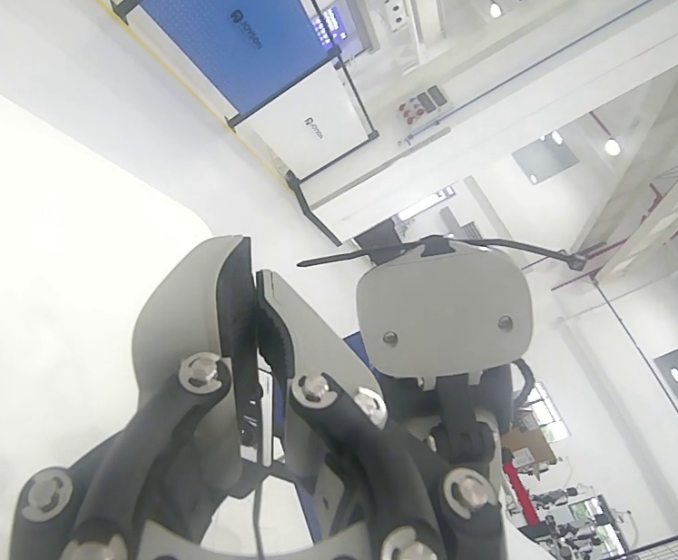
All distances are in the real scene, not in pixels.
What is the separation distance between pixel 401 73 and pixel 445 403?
529.8 centimetres

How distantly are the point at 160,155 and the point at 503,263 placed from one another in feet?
8.22

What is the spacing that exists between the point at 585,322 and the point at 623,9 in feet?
12.94

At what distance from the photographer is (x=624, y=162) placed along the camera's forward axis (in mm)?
5460

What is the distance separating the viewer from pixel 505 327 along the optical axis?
0.543 ft

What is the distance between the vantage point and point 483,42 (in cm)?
419.4

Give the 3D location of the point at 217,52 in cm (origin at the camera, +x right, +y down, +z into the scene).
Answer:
(-91.6, -174.9, 318.1)

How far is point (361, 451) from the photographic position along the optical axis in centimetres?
7.9

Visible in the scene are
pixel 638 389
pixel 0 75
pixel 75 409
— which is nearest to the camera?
pixel 75 409

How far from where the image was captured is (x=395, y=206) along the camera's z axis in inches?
196.78

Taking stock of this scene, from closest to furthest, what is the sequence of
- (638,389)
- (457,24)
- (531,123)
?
(531,123) → (457,24) → (638,389)

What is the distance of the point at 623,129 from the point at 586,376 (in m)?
3.07

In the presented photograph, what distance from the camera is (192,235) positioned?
0.63 meters

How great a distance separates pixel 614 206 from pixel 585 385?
237.7 cm

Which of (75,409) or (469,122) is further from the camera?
(469,122)

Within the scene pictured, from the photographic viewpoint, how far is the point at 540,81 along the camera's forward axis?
13.269ft

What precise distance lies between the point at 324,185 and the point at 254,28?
192.3 centimetres

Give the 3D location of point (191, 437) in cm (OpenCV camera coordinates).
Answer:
(-2.8, 3.1, 8.1)

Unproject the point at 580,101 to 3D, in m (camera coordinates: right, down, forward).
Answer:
(2.255, -1.678, 4.388)

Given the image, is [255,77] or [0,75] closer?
[0,75]

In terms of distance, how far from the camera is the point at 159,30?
292.6cm

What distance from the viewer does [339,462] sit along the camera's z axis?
0.08m

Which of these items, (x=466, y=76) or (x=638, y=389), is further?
(x=638, y=389)
